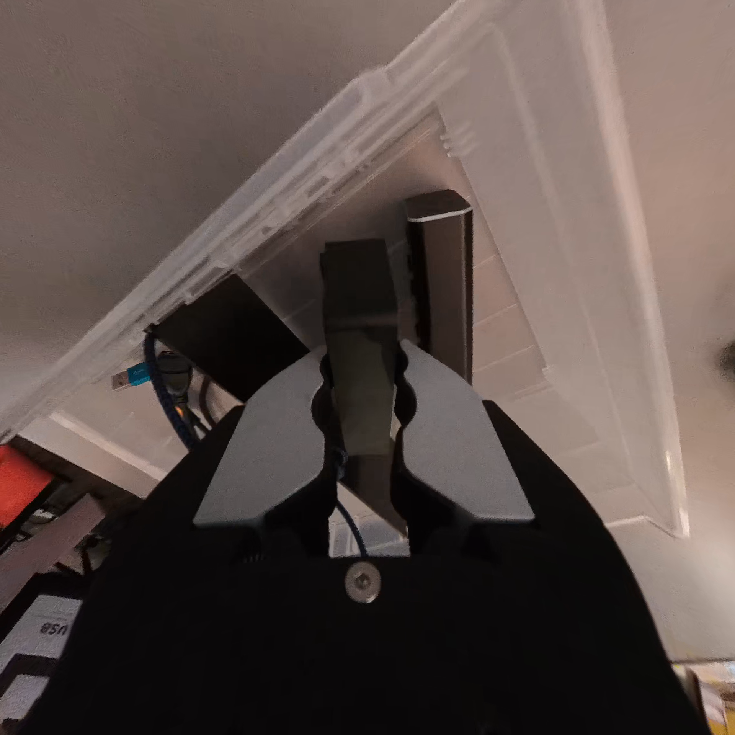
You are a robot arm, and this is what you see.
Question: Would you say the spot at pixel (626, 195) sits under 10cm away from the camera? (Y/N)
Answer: Y

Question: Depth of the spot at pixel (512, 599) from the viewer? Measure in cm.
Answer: 4.8cm

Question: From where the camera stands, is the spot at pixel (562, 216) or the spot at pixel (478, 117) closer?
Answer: the spot at pixel (562, 216)

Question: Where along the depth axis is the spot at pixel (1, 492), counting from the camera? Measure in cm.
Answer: 136.7cm

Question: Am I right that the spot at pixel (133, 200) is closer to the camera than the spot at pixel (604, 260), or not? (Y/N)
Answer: N

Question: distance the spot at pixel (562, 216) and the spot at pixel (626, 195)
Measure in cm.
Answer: 2.4cm

